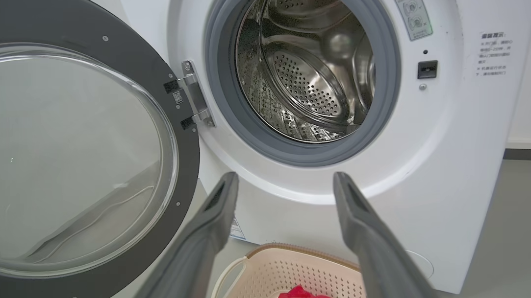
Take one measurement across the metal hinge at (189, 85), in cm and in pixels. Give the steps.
Physical size ~ 12.0 cm
Opposite edges: (182, 64), (203, 122)
Size in the image = sqrt((203 - 182)**2 + (122 - 64)**2) = 62 px
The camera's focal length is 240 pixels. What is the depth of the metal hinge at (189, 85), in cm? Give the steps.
Depth = focal length * physical size / size in the image = 240 * 12.0 / 62 = 46.5 cm
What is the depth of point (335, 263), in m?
0.492
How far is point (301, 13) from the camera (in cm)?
68.3
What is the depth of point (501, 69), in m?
0.263
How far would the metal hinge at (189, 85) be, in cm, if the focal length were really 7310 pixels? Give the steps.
Depth = focal length * physical size / size in the image = 7310 * 12.0 / 62 = 1414.8 cm
